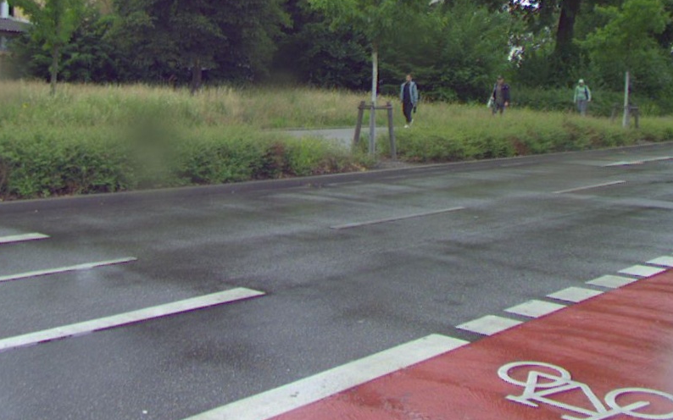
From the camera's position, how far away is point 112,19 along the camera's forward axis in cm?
3330

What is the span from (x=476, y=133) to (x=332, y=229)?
35.9ft

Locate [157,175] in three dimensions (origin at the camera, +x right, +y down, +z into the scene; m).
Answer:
(-2.55, -0.44, 11.90)

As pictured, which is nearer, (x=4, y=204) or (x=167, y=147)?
(x=4, y=204)

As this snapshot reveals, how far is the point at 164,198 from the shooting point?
38.0 ft

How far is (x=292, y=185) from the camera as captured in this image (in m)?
13.8

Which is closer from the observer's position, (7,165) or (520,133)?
(7,165)

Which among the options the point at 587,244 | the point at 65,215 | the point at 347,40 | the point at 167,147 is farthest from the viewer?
the point at 347,40

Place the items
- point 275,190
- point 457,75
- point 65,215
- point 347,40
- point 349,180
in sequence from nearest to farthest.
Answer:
point 65,215
point 275,190
point 349,180
point 457,75
point 347,40

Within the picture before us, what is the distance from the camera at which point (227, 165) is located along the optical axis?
516 inches

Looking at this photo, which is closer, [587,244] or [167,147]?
[587,244]

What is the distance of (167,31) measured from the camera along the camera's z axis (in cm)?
2781

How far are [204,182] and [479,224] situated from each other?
4249 mm

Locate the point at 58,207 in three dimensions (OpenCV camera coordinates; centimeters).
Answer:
(-347, 0, 1023)

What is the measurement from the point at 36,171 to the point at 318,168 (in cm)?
607

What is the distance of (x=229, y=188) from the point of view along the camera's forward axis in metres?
12.8

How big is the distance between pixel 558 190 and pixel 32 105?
38.3 feet

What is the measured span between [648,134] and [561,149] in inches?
270

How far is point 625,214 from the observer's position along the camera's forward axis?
12.0 m

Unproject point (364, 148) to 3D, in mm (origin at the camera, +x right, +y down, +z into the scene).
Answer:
(536, -1277, 18517)

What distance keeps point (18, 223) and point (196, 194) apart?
9.69ft

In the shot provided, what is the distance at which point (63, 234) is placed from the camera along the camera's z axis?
36.0 feet

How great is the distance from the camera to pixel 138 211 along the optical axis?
34.7 ft
